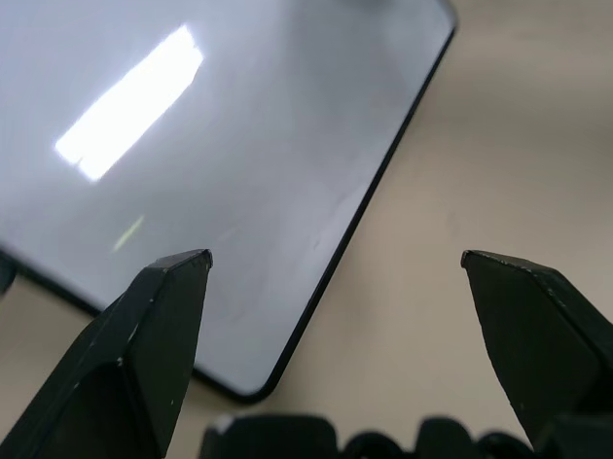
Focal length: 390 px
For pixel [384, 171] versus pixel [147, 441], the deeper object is pixel [384, 171].
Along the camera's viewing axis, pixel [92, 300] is 0.122 metres out.
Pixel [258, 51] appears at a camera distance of 0.179 metres.
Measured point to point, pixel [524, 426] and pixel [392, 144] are 0.171 metres apart.
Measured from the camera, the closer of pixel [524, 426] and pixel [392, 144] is pixel [524, 426].
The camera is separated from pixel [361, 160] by 0.205 metres.
